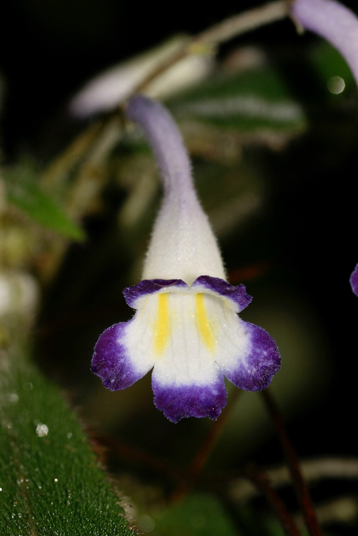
1. Of the two, the purple petal lobe at pixel [190, 400] and the hairy green leaf at pixel [242, 102], which is closest to the camera?
the purple petal lobe
2. How far away does the narrow green leaf blade at pixel [38, 204] sit from the point where this was shot, in cm?
10.3 cm
3. depth of the curved flower tube at pixel [182, 301]
Use cm.
9.1 cm
4. What is the direct line distance between the curved flower tube at pixel [182, 301] and the purple petal lobe at pixel [190, 400], in cm?
1.1 cm
